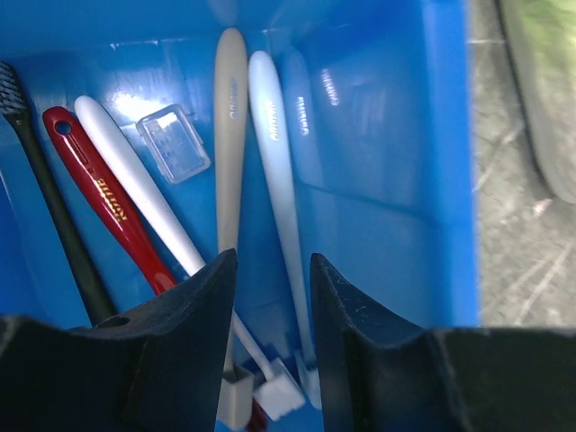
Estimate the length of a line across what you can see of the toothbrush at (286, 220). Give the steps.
Physical size ≈ 18.1 cm
Edge pixels: (258, 51), (317, 407)
Size in pixels = √((317 - 258)² + (407 - 51)²) = 361 px
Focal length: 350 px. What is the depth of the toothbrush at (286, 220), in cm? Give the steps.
Distance from the camera = focal length · physical size / size in pixels = 350 · 18.1 / 361 = 17.5 cm
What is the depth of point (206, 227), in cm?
17.4
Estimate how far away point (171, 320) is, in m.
0.08
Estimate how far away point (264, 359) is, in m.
0.19
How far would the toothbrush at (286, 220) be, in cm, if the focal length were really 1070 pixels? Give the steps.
Distance from the camera = focal length · physical size / size in pixels = 1070 · 18.1 / 361 = 53.6 cm
